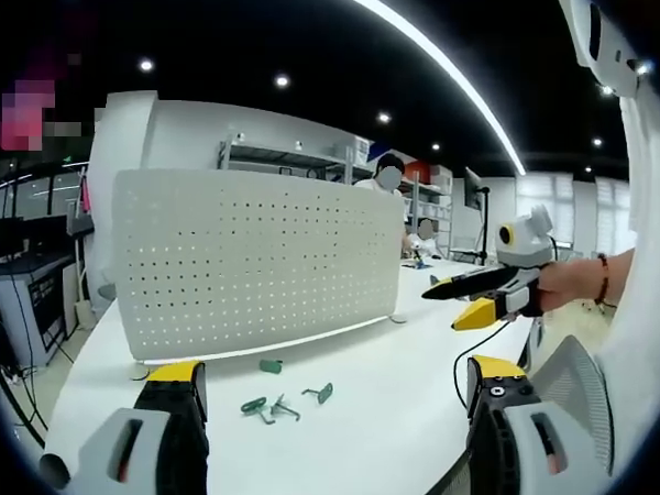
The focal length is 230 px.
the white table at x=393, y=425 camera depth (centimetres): 26
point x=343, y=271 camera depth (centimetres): 56
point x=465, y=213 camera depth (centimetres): 501
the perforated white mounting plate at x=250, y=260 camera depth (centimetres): 43
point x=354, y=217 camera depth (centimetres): 56
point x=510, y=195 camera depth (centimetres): 441
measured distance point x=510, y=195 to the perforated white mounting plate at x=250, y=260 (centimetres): 629
